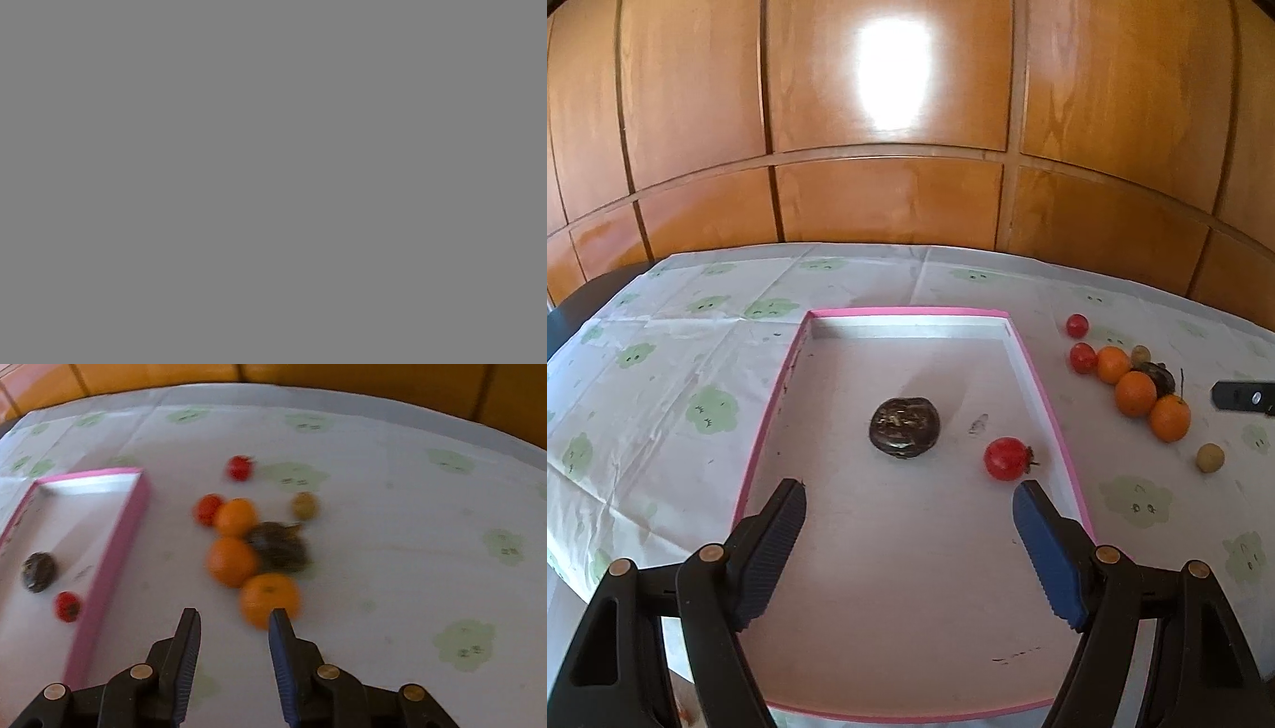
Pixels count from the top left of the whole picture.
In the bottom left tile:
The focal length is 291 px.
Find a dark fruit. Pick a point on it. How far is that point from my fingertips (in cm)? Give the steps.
Where the fingertips would meet: at (236, 619), depth ≈ 12.9 cm
Dark fruit: at (280, 547), depth ≈ 20.3 cm
Forward = object depth - fingertip depth = 20.3 - 12.9 = 7.4 cm
Right of the fingertips ≈ 3.2 cm
Down from the fingertips ≈ -3.0 cm
Total distance = √(forward² + right² + down²) = √(7.4² + 3.2² + (-3.0)²) = 8.6 cm
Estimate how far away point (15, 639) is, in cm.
22.3
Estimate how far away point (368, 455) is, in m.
0.28
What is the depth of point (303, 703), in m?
0.07
